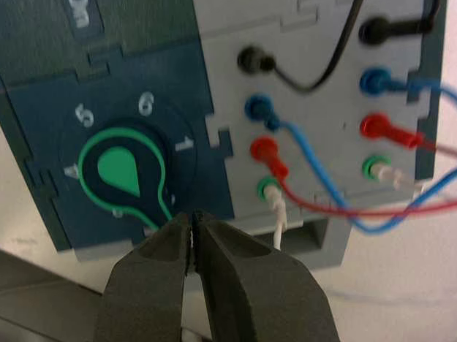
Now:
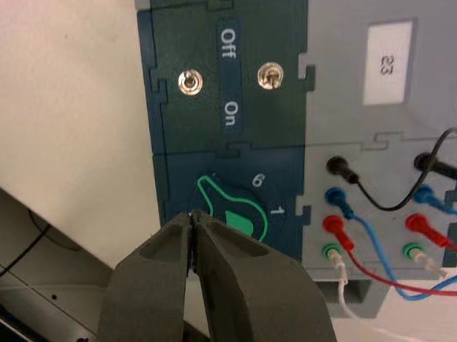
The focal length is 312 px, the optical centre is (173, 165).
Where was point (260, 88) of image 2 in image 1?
out of view
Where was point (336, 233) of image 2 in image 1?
[268, 160]
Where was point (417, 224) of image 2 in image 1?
[376, 127]
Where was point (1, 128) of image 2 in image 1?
out of view
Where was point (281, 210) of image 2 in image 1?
[189, 141]
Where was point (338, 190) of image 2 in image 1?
[261, 98]
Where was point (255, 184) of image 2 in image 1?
[143, 111]
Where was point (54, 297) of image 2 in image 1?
out of view
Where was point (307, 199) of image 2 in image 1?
[221, 118]
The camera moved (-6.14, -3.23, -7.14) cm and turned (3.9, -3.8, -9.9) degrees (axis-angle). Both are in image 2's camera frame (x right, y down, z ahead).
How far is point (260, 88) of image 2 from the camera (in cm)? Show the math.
Match in image 1: out of view, so can't triangulate
Depth ~ 21.1 cm
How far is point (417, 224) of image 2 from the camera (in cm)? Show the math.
Match in image 1: (376, 127)
Lens distortion: small
Corrected for the turn = (376, 127) rotated by (-3.9, 3.8, 9.9) degrees = (408, 186)
Shift in y = 186 - 224 = -38 px
Pixels from centre = 186 - 165 = 21 px
Depth = (focal length * move down - pixels from centre * move ahead) / shift = (312 * (-3.23) - 21 * (-7.14)) / (-38) = (-1007.76 - (-149.94)) / (-38) = -857.82 / (-38) = 22.6 cm
